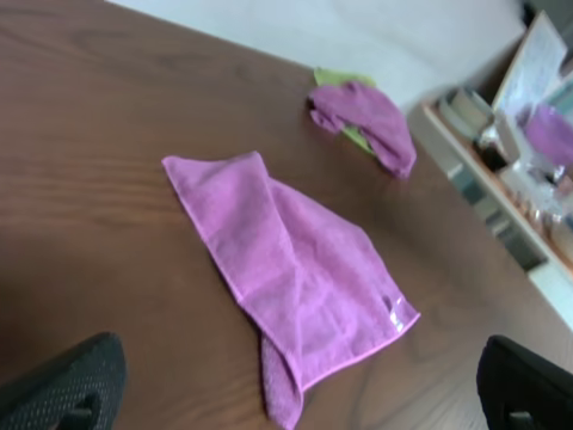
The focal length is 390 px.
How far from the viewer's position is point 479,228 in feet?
2.778

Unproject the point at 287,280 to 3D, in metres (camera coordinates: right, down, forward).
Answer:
(0.001, 0.059, 0.350)

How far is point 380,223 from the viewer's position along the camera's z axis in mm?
579

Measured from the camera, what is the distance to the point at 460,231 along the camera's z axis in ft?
2.503

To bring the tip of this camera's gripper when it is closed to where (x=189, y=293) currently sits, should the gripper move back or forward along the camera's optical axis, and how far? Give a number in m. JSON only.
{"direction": "forward", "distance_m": 0.216}

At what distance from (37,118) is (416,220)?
1.823ft

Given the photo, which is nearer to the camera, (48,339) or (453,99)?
(48,339)

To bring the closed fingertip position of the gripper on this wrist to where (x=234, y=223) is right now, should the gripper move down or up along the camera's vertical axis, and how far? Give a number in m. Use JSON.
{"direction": "up", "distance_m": 0.026}

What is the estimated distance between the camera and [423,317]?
1.612 feet

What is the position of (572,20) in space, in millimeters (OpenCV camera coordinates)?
(1138, -773, 1495)

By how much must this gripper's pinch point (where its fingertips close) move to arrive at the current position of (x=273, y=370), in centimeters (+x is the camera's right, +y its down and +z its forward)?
(-1.2, 8.9, 20.9)

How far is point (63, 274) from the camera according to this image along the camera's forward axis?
26.2 centimetres

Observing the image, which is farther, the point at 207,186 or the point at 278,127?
the point at 278,127

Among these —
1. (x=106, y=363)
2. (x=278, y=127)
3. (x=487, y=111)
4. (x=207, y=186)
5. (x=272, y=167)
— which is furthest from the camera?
(x=487, y=111)

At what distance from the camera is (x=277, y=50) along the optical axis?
0.757 m

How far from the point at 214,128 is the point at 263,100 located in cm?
14.7

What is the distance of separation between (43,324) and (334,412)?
22.9 centimetres

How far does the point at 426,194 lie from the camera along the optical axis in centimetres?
77.9

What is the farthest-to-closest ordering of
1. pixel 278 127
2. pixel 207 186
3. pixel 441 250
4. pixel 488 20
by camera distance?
pixel 488 20 > pixel 441 250 > pixel 278 127 > pixel 207 186

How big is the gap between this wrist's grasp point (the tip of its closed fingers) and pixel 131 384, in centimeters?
19.4

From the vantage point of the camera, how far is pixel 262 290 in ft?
1.085

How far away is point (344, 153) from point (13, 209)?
0.489 meters

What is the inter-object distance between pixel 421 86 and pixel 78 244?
117.5 cm

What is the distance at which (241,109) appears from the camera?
0.538 metres

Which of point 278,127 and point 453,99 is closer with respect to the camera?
point 278,127

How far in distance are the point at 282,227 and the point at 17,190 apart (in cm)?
20.7

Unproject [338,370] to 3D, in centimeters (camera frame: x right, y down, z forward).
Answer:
(4.8, 14.3, 35.3)
